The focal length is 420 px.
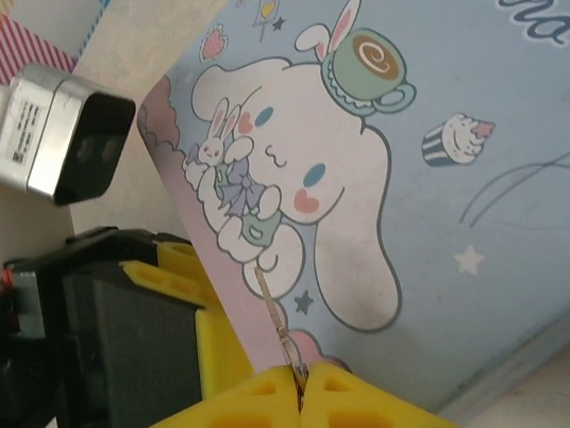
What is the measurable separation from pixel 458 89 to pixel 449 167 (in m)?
0.02

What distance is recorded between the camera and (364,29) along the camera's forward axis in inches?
5.31

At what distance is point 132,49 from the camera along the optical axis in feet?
1.47

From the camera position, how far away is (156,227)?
30.9 centimetres

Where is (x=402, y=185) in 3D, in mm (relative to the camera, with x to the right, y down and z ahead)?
(31, -7, 108)

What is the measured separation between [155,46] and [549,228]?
0.41m

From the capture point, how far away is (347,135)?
0.12m

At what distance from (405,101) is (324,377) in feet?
0.25

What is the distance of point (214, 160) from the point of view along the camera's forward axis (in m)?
0.16

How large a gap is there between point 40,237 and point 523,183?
6.39 inches

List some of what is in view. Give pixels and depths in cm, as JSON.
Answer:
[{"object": "thin silver key", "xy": [280, 322], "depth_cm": 11.7}]

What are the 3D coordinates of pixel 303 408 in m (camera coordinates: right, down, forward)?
(0.003, 0.033, 0.070)

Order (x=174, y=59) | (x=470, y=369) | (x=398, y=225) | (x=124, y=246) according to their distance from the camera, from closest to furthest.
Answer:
1. (x=470, y=369)
2. (x=398, y=225)
3. (x=124, y=246)
4. (x=174, y=59)

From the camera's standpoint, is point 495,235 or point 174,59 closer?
point 495,235

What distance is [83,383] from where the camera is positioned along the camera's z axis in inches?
5.82

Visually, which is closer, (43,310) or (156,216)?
(43,310)

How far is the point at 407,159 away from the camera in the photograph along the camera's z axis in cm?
11.0

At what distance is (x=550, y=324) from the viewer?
3.15 inches
